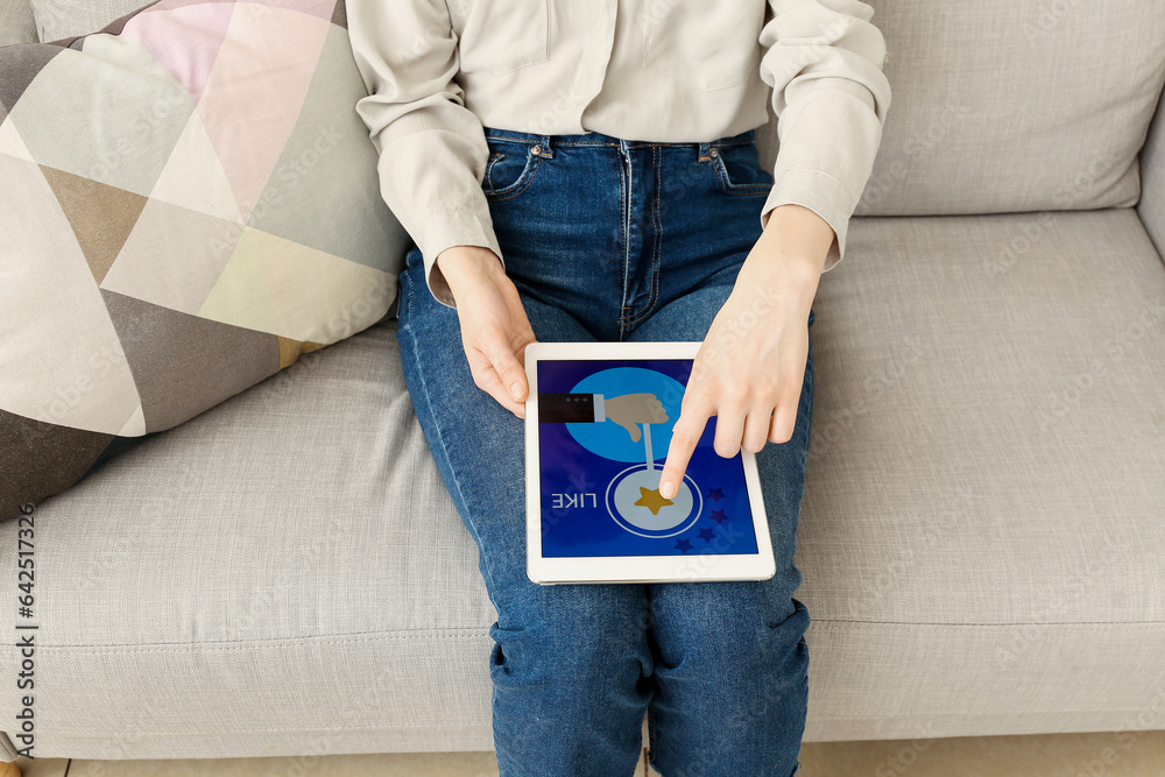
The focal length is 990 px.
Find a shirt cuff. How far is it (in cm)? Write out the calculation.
Location: (817, 202)
Edges: (781, 175), (847, 230)
Size in pixels = √((847 − 781)² + (230 − 175)²) = 86 px
Real size ≈ 7.2 cm
Depth = focal length × real size ÷ size in pixels = 990 × 7.2 ÷ 86 = 82.9 cm
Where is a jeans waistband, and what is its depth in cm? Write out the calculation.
Location: (613, 141)
Edges: (487, 136), (753, 141)
Size in pixels = √((753 − 487)² + (141 − 136)²) = 266 px
Real size ≈ 25.1 cm
Depth = focal length × real size ÷ size in pixels = 990 × 25.1 ÷ 266 = 93.4 cm
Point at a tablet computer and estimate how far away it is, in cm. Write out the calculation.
Location: (623, 471)
Edges: (530, 345), (714, 578)
Size in pixels = √((714 − 530)² + (578 − 345)²) = 297 px
Real size ≈ 23.2 cm
Depth = focal length × real size ÷ size in pixels = 990 × 23.2 ÷ 297 = 77.3 cm
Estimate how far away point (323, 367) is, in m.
1.000
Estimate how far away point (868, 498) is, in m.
0.902
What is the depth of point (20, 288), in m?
0.806
